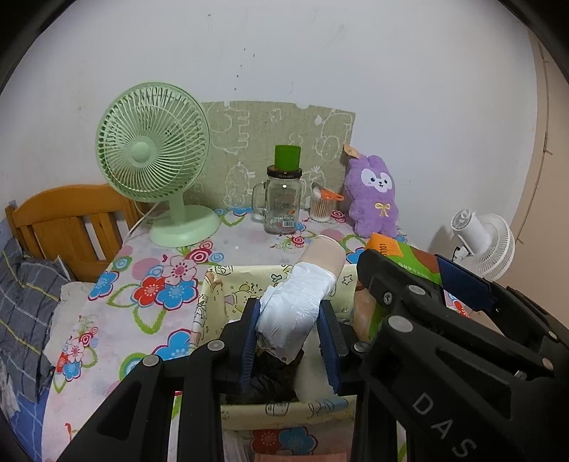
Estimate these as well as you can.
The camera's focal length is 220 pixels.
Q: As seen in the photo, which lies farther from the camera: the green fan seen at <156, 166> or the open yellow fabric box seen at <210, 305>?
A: the green fan
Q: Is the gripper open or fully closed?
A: The gripper is partly open, with its fingers apart around an object.
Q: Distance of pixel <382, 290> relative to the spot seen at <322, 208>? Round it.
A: 18 inches
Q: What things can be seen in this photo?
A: There is a green fan, a smaller white fan, a glass jar with a green lid, a purple toy, a cream-colored open box, a flowered tablecloth, a wooden chair and a black gripper.
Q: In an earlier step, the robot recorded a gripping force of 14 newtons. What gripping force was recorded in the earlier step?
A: 14 newtons
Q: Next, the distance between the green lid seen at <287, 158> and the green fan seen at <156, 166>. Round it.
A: 9 inches
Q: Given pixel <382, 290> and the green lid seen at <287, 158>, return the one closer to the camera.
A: pixel <382, 290>
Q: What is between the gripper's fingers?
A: A white, crinkled object with a beige end
